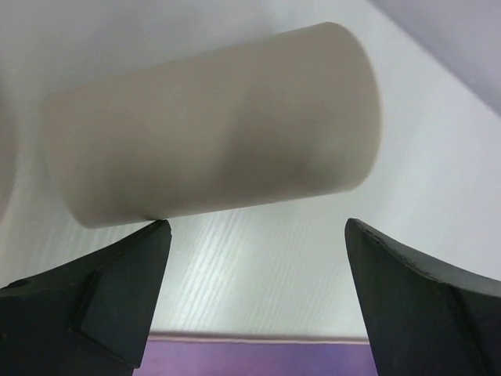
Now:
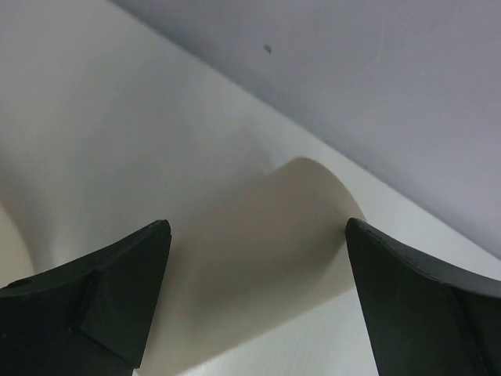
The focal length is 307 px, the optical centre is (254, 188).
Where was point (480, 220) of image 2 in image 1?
out of view
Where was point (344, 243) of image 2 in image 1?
moved
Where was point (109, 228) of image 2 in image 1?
[69, 64]
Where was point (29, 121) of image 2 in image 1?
out of view
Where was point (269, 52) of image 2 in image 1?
out of view
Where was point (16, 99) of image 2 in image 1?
out of view
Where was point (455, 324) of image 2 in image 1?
on the gripper
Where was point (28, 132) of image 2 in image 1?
out of view
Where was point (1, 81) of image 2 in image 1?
out of view
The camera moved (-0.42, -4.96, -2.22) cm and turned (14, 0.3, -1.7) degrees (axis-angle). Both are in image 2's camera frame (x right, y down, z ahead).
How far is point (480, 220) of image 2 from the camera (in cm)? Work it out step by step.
Same point in image 1: out of view, so can't triangulate
Estimated depth ≈ 29.1 cm
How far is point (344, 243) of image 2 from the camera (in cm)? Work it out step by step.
Same point in image 1: it moved, so can't triangulate
Estimated depth ≈ 14.7 cm
